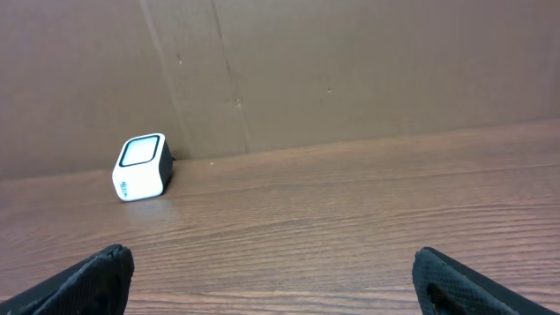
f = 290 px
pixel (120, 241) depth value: 43.4 centimetres
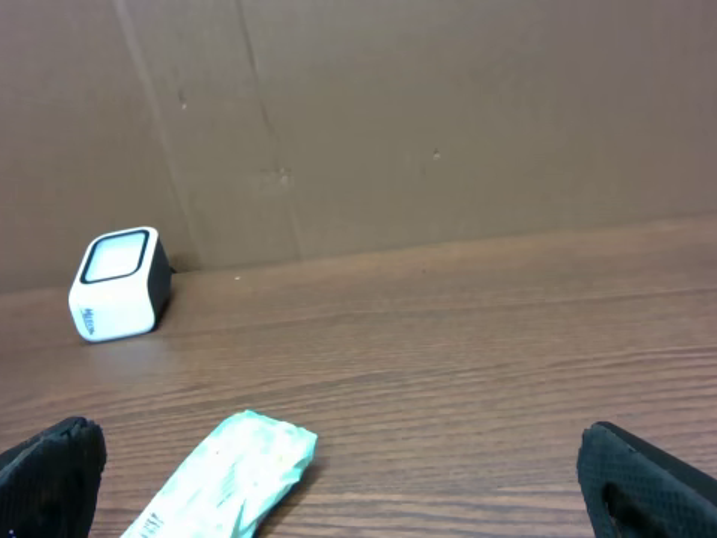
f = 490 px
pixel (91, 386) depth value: 46.3 centimetres
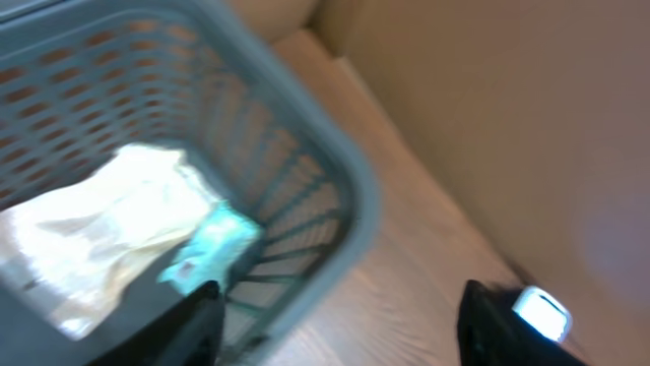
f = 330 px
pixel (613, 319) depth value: 57.5 centimetres
